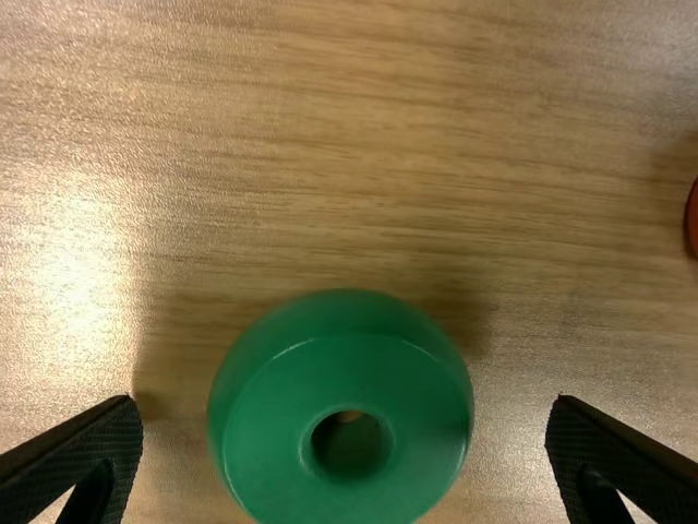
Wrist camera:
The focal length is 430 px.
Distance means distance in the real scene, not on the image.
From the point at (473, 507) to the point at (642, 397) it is 56 mm.
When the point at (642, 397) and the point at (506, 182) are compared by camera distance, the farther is the point at (642, 397).
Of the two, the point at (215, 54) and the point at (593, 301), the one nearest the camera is the point at (215, 54).
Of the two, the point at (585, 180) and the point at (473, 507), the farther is the point at (473, 507).
